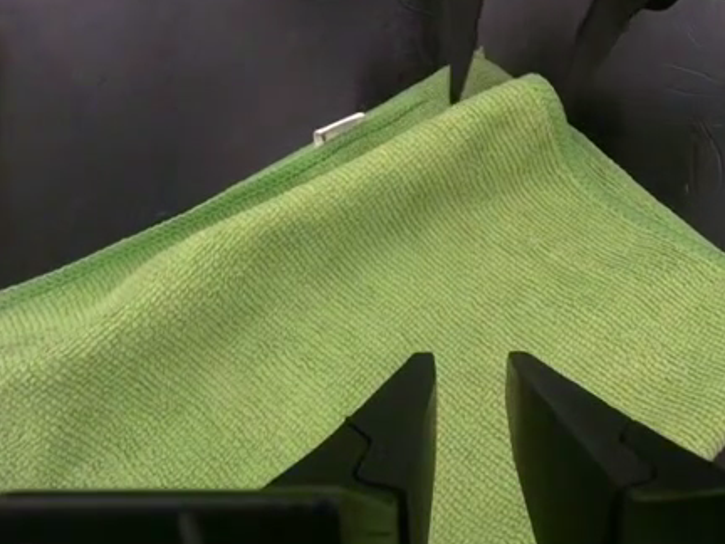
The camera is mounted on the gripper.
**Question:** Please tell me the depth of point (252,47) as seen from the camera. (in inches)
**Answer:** 10.8 in

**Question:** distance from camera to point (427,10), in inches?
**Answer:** 11.0 in

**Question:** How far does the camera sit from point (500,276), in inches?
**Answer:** 7.5 in

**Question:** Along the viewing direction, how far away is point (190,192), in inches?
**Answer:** 9.0 in

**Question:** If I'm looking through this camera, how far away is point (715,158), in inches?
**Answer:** 8.6 in

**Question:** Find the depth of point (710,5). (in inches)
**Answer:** 10.5 in

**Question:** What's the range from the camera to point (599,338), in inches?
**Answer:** 6.9 in

